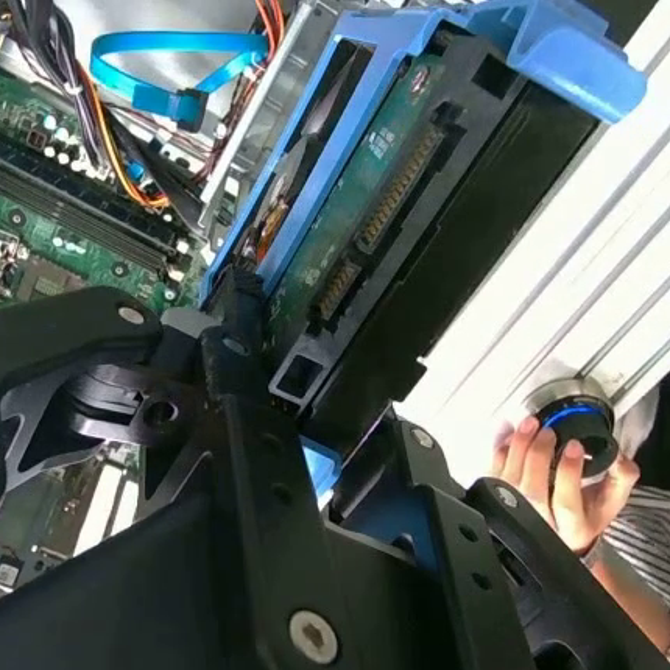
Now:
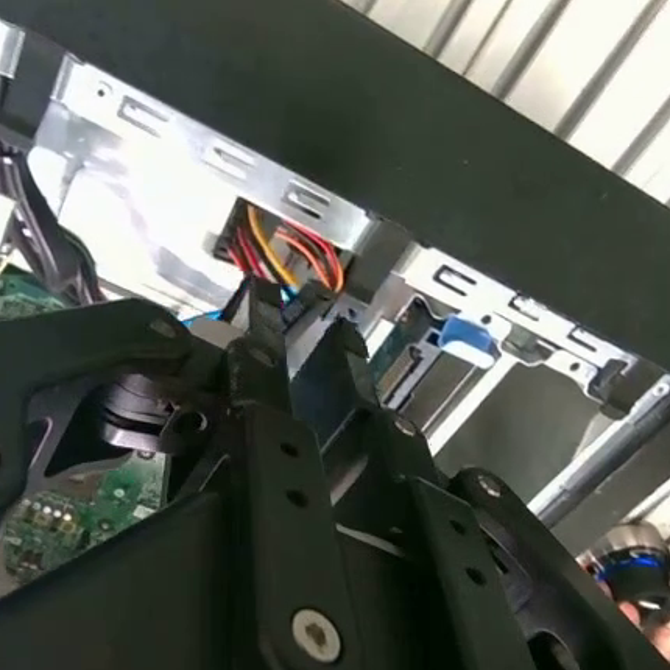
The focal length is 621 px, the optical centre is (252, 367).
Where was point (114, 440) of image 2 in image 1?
moved
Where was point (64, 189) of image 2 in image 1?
out of view
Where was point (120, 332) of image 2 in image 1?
on the gripper
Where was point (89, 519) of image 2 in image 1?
hidden
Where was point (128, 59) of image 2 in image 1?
out of view
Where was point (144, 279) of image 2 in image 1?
hidden
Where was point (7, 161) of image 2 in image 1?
out of view
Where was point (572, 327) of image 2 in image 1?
out of view
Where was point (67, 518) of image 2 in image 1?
hidden
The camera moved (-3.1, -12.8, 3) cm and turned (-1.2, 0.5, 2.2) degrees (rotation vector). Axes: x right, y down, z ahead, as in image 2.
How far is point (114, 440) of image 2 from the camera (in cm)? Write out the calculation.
In image 1: it moved, so can't triangulate
Estimated depth ≈ 10.5 cm
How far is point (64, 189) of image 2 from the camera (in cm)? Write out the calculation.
In image 1: out of view, so can't triangulate
Estimated depth ≈ 26.2 cm
